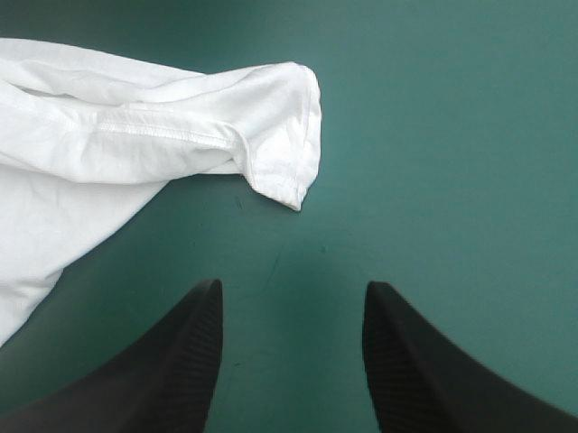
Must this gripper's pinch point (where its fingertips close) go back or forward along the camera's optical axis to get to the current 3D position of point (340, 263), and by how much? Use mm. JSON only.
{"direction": "forward", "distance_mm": 216}

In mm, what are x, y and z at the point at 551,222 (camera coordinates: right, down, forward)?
(196, 20, 336)

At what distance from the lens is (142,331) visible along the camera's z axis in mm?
335

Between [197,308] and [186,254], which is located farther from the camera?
[186,254]

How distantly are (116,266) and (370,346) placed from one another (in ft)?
0.911

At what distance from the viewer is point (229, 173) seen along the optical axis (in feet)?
1.121

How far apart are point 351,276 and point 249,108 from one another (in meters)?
0.147

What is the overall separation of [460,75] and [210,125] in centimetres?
20.3

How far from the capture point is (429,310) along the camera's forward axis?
33.0 cm

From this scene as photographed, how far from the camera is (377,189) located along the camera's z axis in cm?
34.7

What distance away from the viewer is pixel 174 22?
0.375 meters

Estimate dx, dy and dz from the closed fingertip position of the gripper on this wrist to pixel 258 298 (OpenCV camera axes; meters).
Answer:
(-0.023, 0.045, 0.214)

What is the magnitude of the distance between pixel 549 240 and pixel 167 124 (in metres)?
0.290

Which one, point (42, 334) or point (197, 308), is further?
point (42, 334)

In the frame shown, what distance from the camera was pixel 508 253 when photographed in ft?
1.096

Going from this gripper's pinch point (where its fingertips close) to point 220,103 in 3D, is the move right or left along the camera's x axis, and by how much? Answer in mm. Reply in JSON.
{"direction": "left", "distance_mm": 49}

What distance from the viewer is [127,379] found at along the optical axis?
73mm

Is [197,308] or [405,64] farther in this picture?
[405,64]

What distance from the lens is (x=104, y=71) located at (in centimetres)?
35.5

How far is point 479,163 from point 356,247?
11.5 cm

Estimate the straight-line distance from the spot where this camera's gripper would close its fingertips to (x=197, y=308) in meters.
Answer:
0.032

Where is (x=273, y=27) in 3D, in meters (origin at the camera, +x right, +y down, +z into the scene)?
(-0.012, -0.140, 0.372)

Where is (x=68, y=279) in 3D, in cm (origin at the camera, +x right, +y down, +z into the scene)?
(-16.7, 6.4, 34.3)

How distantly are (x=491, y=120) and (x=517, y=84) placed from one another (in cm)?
3.7

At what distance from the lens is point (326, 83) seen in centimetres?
36.2
